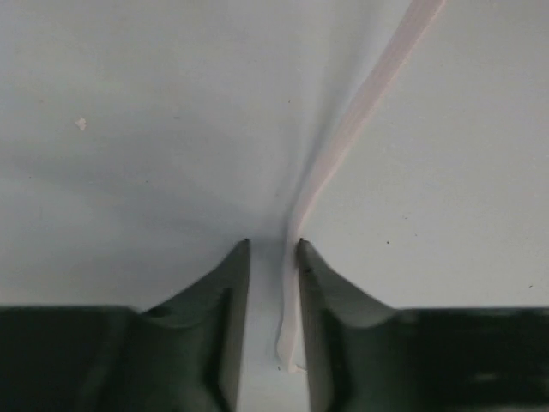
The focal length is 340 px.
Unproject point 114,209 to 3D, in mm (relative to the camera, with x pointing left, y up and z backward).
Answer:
(70, -1, -143)

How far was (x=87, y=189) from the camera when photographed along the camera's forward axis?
139mm

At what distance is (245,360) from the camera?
18.1 centimetres

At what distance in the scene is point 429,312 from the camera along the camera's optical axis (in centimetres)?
3.5

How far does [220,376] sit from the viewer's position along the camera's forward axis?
7.1 cm

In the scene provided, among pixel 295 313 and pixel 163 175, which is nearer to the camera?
pixel 163 175

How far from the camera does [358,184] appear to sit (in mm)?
145

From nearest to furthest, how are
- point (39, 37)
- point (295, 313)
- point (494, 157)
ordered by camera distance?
point (39, 37)
point (494, 157)
point (295, 313)

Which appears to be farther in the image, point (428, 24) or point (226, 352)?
point (428, 24)

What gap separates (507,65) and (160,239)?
0.524ft

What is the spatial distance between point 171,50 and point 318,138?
6.5 centimetres

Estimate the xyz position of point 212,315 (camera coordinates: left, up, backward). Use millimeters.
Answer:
(14, -22, -70)

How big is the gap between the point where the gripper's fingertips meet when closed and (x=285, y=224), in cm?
1.2

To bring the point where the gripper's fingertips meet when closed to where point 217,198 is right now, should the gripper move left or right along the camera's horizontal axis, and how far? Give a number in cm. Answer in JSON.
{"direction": "left", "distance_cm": 2.4}

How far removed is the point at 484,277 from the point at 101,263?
187mm

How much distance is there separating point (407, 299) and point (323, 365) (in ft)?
0.389

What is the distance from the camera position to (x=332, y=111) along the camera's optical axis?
133 mm

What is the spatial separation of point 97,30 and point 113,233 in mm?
81

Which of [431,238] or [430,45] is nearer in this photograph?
[430,45]

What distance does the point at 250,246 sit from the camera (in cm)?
15.4

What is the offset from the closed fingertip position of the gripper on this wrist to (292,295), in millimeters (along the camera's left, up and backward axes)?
(-9, -26, -17)

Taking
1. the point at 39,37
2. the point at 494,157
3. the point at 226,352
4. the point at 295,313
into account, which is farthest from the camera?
the point at 295,313

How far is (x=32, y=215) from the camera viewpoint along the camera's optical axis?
5.59 inches

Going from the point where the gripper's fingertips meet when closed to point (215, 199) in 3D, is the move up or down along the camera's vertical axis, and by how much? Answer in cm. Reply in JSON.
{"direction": "up", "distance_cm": 2.2}

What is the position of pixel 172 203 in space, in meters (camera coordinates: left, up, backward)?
(0.045, 0.002, -0.144)

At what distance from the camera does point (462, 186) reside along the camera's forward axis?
0.488 feet
